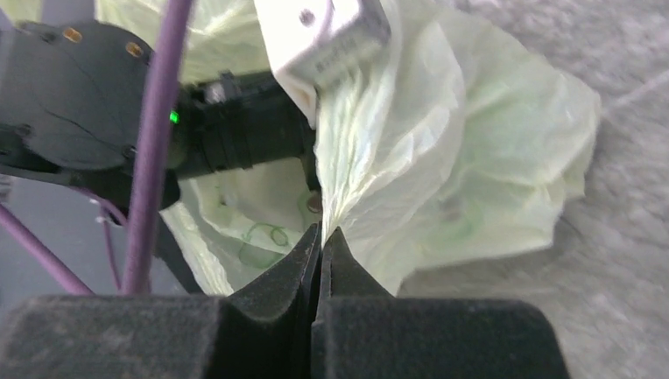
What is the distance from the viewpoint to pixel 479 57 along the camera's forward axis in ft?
0.824

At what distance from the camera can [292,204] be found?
28.0cm

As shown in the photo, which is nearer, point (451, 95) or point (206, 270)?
point (451, 95)

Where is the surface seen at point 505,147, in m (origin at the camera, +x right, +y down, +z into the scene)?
(0.115, -0.028, 0.253)

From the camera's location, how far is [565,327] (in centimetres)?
26.8

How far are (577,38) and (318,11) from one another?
251 mm

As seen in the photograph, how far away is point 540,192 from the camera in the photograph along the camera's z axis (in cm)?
25.2

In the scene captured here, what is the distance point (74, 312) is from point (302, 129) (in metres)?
0.188

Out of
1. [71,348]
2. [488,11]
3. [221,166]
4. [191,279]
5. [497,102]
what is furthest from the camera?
[191,279]

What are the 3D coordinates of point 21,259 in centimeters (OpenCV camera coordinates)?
(-50.7, 11.3, 61.7)

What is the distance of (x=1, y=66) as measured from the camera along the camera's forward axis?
0.439ft

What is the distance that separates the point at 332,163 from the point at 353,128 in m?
0.016

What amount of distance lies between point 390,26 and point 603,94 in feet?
0.698

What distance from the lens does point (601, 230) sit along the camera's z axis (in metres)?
0.266

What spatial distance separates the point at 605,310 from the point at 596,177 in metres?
0.093

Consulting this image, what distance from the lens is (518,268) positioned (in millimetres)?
287

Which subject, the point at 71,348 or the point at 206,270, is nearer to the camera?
the point at 71,348

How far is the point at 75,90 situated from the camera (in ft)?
0.454

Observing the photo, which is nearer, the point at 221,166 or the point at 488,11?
the point at 221,166

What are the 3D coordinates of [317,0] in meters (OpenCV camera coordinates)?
(-0.006, -0.071, 0.141)

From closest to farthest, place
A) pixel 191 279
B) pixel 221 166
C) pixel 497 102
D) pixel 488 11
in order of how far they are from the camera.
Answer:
pixel 221 166 → pixel 497 102 → pixel 488 11 → pixel 191 279

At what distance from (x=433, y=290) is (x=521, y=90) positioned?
168mm

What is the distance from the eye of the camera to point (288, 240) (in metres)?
0.277
